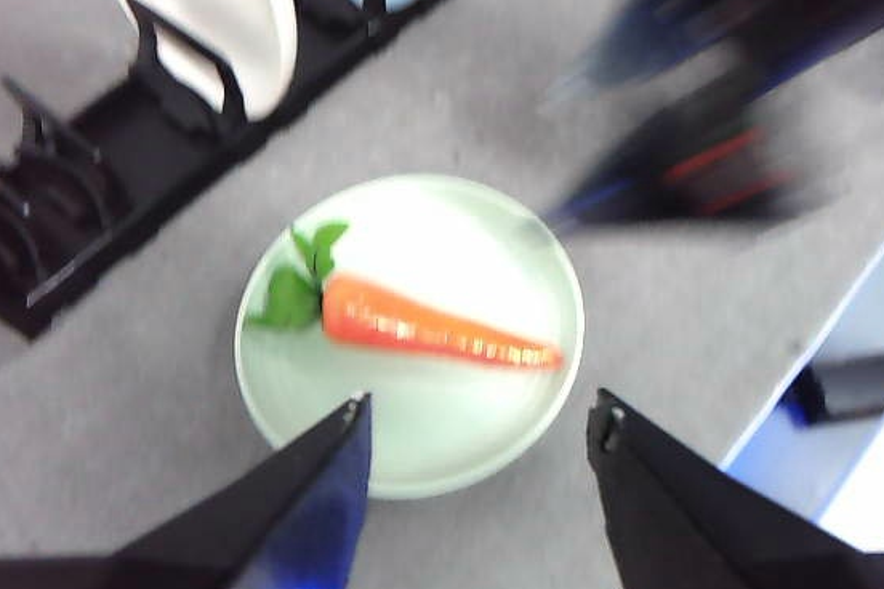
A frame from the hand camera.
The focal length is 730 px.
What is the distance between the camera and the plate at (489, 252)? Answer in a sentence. The picture puts the plate at a depth of 46.5 cm.
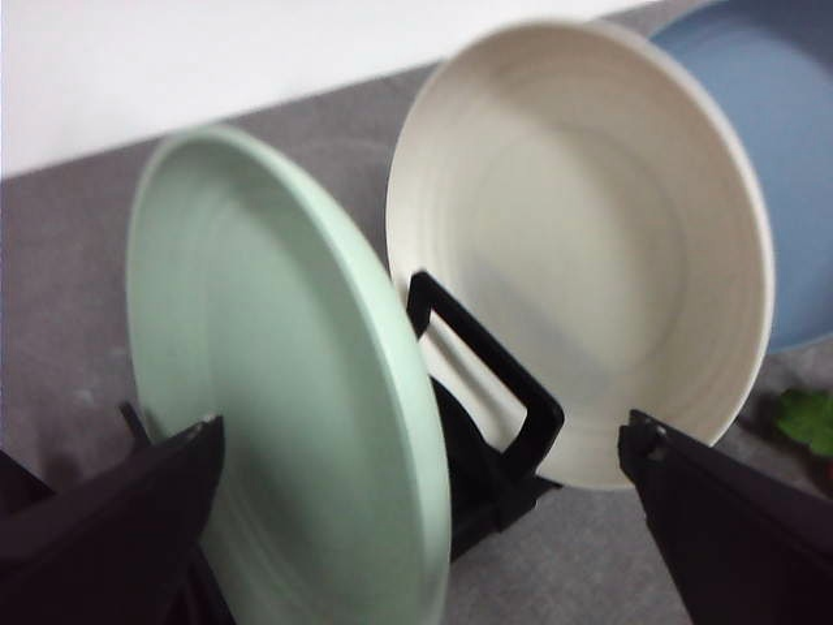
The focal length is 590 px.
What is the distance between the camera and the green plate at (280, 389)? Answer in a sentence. The picture puts the green plate at (280, 389) at a depth of 20.9 cm.
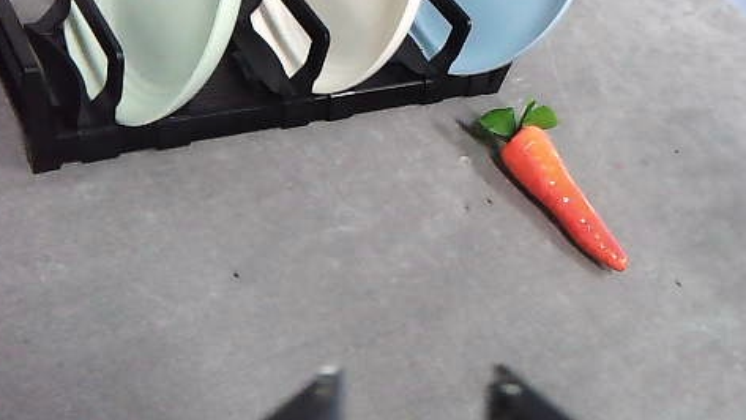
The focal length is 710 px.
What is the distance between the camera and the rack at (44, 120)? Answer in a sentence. The picture puts the rack at (44, 120) at a depth of 41.2 cm.
